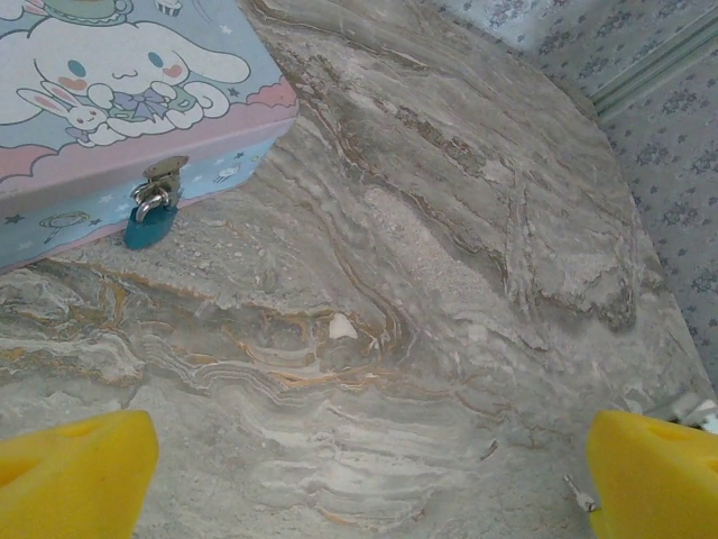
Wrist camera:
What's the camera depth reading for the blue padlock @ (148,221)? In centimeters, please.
22.3
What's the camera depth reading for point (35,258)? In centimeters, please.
20.8
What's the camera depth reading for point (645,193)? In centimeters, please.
74.7
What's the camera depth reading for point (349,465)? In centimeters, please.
26.2
